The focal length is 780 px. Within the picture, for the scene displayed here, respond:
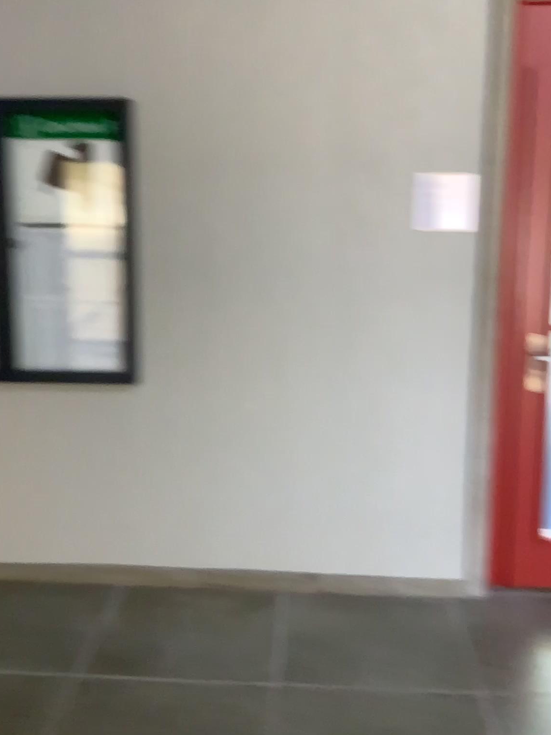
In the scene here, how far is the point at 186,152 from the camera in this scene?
3030 millimetres

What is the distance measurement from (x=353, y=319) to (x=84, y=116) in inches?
52.2

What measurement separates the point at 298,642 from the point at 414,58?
7.27ft

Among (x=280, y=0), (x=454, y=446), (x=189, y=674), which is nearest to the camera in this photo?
(x=189, y=674)

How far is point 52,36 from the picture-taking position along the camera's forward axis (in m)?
2.97

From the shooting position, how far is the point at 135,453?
10.8 feet

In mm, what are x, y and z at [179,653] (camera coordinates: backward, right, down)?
(-2839, -343, 1012)

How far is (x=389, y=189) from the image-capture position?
3.01 m

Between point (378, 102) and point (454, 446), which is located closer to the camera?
point (378, 102)

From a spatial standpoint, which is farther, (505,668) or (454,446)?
(454,446)

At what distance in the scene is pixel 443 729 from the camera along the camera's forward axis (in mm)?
2472

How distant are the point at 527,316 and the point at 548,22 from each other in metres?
1.13

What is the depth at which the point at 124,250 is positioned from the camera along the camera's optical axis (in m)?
3.11

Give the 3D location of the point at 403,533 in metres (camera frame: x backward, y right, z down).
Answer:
(-3.28, 0.53, 0.68)

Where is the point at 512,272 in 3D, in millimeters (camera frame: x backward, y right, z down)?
(-3109, 944, -379)

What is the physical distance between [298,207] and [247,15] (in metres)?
0.75

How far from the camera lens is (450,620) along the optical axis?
3096mm

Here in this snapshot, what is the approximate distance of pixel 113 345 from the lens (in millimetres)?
3202

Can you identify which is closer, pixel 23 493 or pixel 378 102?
pixel 378 102

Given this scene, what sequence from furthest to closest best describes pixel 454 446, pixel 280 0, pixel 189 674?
pixel 454 446 > pixel 280 0 > pixel 189 674

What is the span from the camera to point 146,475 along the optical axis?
331cm

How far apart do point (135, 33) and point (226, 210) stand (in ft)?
2.51

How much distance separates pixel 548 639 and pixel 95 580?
1.81 m
